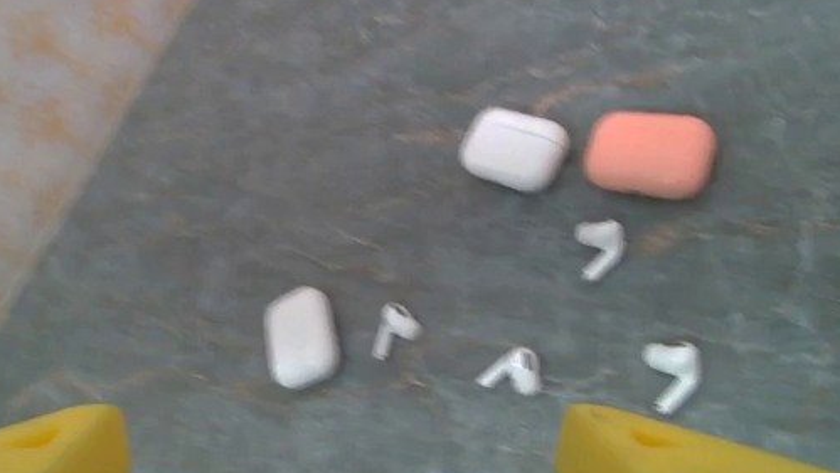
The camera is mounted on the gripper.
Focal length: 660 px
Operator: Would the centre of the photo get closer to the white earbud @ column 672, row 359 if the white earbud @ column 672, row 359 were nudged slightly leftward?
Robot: Yes
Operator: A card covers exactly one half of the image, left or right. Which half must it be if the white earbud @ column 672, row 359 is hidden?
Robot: Right
